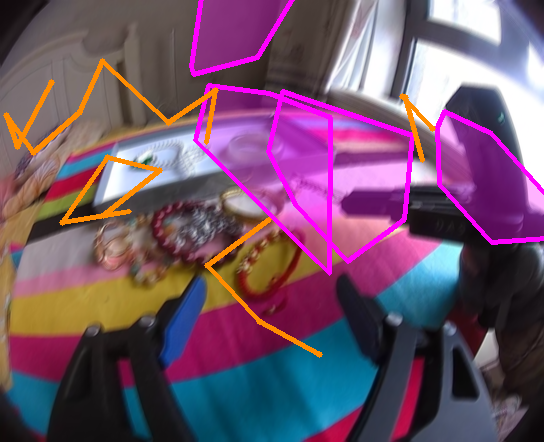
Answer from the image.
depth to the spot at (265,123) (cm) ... 35.6
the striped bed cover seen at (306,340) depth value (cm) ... 12.3
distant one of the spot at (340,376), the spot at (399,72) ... spot at (399,72)
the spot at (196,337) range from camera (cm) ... 11.7
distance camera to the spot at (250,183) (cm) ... 22.5
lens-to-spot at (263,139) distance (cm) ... 29.7
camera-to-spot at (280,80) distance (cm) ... 75.3
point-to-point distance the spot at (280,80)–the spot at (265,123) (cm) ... 59.1
